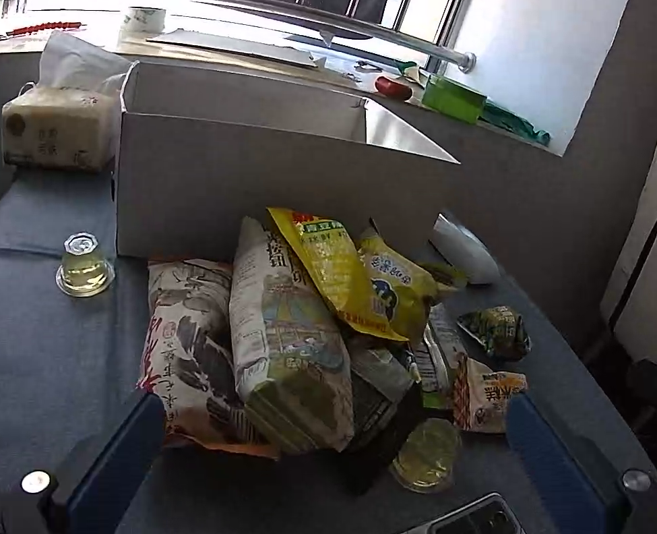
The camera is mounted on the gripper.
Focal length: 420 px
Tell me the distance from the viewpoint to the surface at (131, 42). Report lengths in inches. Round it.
20 inches
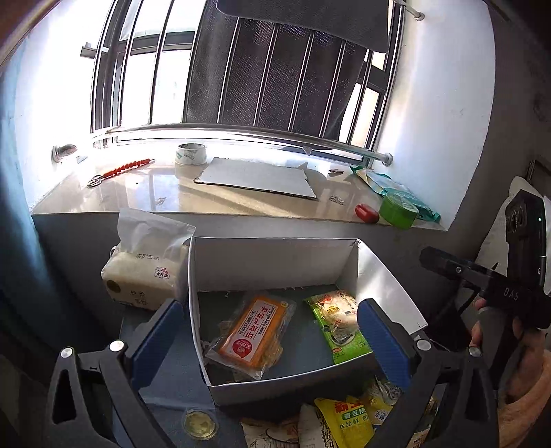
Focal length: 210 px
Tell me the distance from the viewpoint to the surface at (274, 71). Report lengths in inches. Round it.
21 inches
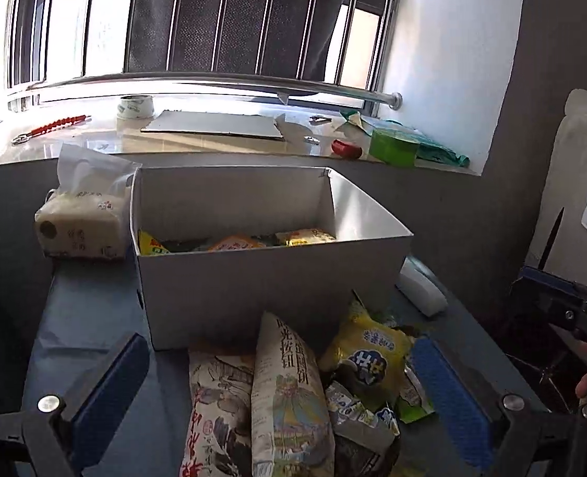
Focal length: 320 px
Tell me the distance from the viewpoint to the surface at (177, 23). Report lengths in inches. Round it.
27 inches
